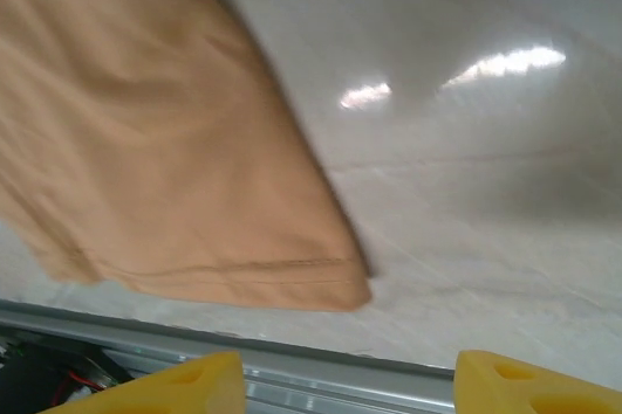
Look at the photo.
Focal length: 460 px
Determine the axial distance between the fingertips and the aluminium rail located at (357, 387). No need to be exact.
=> Close to 3 in.
